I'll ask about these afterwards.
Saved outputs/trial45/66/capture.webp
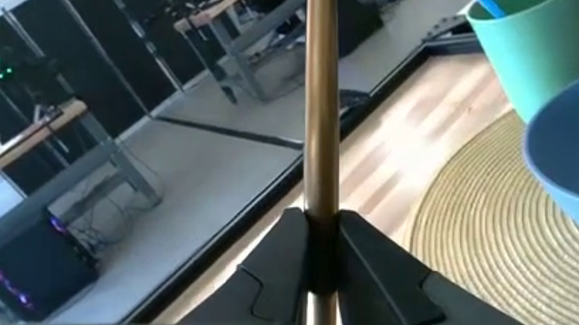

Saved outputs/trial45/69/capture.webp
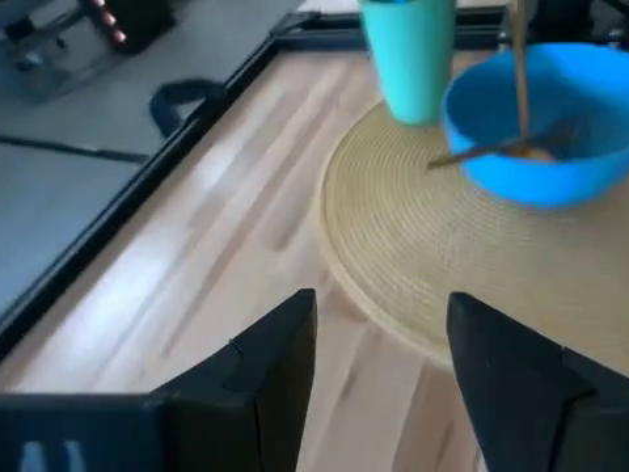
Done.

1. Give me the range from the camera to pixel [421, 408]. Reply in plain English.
The camera is 24.3 centimetres from pixel [421, 408].
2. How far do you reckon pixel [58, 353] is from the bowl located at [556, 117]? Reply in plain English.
Roughly 44.5 centimetres in a straight line.
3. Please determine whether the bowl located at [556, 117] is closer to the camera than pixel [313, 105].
yes
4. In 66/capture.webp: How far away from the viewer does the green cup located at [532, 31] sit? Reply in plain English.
It's 34.4 centimetres away.
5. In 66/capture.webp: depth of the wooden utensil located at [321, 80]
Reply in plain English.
10.4 centimetres or so.
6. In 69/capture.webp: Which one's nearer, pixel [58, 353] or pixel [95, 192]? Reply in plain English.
Pixel [58, 353].
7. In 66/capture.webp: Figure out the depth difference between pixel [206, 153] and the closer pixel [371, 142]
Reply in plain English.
Depth difference is 310.1 centimetres.
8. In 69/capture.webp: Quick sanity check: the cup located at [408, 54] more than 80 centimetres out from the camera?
no
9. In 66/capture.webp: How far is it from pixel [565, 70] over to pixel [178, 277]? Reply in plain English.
I get 42.6 centimetres.
